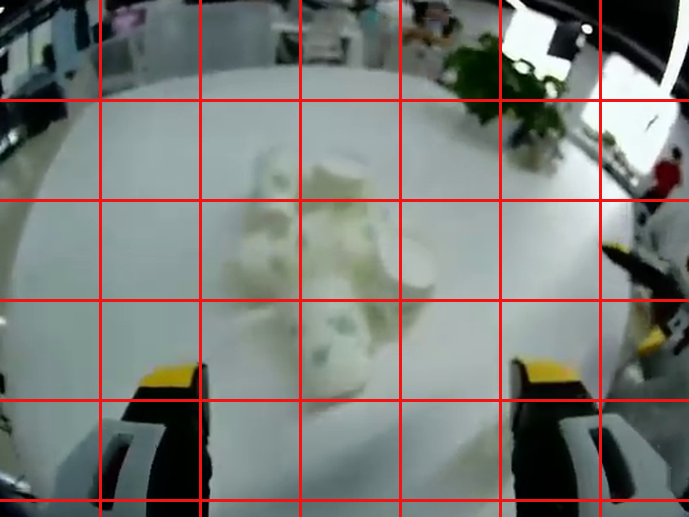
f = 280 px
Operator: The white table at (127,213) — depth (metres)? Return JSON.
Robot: {"value_m": 0.272}
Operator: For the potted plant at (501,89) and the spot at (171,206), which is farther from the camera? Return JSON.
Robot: {"value": "potted plant at (501,89)"}
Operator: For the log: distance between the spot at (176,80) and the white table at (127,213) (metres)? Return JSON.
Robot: {"value_m": 0.641}
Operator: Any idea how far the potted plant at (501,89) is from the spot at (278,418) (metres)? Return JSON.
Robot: {"value_m": 0.747}
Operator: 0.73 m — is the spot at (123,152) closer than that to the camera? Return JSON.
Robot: {"value": true}
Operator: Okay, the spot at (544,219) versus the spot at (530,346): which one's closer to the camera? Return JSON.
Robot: {"value": "spot at (530,346)"}
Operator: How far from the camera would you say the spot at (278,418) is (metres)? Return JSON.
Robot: {"value_m": 0.185}
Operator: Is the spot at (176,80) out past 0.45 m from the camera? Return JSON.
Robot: {"value": true}
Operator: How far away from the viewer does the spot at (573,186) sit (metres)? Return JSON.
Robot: {"value_m": 0.679}
